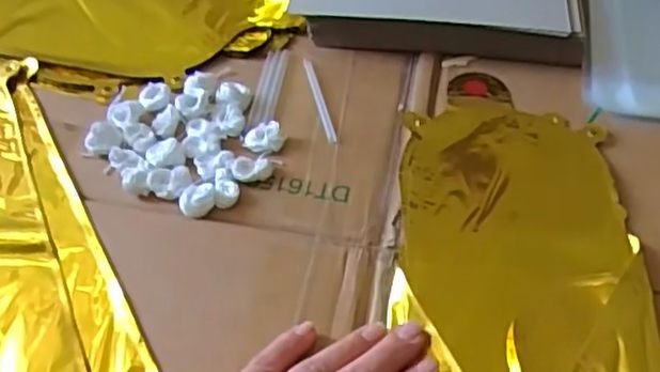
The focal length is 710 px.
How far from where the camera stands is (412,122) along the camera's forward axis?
46.1cm

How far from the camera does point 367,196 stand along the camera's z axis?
43.0 cm

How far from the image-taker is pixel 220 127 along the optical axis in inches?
18.12

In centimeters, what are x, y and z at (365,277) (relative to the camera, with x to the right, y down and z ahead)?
(2.0, 5.1, 39.1)

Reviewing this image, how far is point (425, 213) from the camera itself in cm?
41.5

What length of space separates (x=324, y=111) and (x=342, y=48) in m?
0.068

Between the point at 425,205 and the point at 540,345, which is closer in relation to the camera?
the point at 540,345

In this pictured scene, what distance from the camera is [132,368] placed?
0.355 metres

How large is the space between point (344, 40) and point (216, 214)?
17.8 cm

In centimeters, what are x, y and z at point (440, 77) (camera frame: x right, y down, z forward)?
(7.8, -7.6, 49.9)

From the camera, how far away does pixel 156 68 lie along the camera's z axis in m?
0.508

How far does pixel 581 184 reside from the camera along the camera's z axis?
42.6 centimetres

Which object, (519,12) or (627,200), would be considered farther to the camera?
(519,12)

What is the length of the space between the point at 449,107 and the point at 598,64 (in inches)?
4.45

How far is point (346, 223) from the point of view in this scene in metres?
0.416

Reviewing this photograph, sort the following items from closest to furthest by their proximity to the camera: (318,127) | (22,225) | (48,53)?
(22,225), (318,127), (48,53)

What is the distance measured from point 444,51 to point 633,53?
0.430 feet

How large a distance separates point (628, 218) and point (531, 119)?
95 mm

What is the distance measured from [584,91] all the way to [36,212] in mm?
362

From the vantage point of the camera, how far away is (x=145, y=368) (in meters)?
0.354

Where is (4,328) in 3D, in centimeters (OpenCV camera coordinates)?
(-16.9, 7.4, 36.7)

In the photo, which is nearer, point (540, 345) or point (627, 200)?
point (540, 345)

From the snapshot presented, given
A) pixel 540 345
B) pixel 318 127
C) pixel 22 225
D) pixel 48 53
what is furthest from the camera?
pixel 48 53
